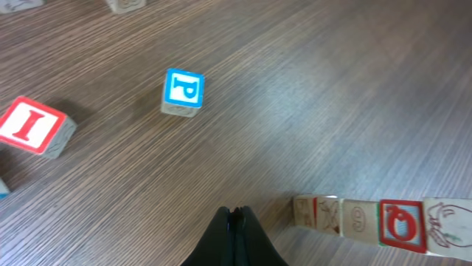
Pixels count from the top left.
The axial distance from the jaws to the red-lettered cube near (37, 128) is 0.067 m.
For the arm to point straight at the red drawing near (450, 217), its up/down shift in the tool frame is 0.024 m down.
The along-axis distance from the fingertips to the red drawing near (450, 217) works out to 0.024 m.
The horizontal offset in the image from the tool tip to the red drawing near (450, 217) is 0.115 m right.
